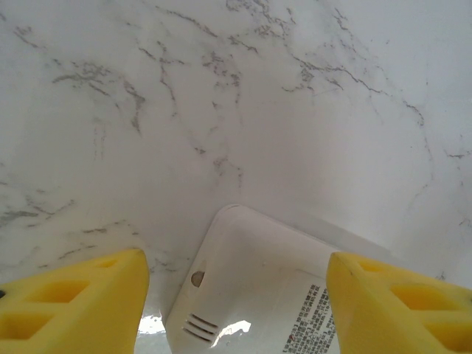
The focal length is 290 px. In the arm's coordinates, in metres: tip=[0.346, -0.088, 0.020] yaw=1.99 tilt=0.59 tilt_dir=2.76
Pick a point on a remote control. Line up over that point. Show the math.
Remote control: at (250, 287)
Where the gripper would land: (237, 265)
Error right in the image ≈ 0.002 m
Error up in the image ≈ -0.006 m
Image right, in the arm's axes = (cos(yaw), sin(yaw)) = (cos(1.99), sin(1.99)) = (-0.407, 0.913)
Image up, in the arm's axes = (-sin(yaw), cos(yaw)) = (-0.913, -0.407)
Move = error right · image right + error up · image up = 0.002 · (-0.407, 0.913) + (-0.006) · (-0.913, -0.407) = (0.005, 0.004) m
Target = tip + move = (0.346, -0.088) + (0.005, 0.004) = (0.351, -0.084) m
Length of the move = √(0.005² + 0.004²) = 0.006 m
Lined up to begin with (within 0.02 m)? 0.006 < 0.02, so yes
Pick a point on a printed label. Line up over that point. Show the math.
Printed label: at (313, 317)
Where the gripper would land: (237, 265)
Error right in the image ≈ 0.026 m
Error up in the image ≈ -0.021 m
Image right, in the arm's axes = (cos(yaw), sin(yaw)) = (cos(1.99), sin(1.99)) = (-0.407, 0.913)
Image up, in the arm's axes = (-sin(yaw), cos(yaw)) = (-0.913, -0.407)
Move = error right · image right + error up · image up = 0.026 · (-0.407, 0.913) + (-0.021) · (-0.913, -0.407) = (0.009, 0.032) m
Target = tip + move = (0.346, -0.088) + (0.009, 0.032) = (0.355, -0.056) m
Length of the move = √(0.009² + 0.032²) = 0.033 m
Lined up to begin with (within 0.02 m)? 0.033 ≥ 0.02, so no
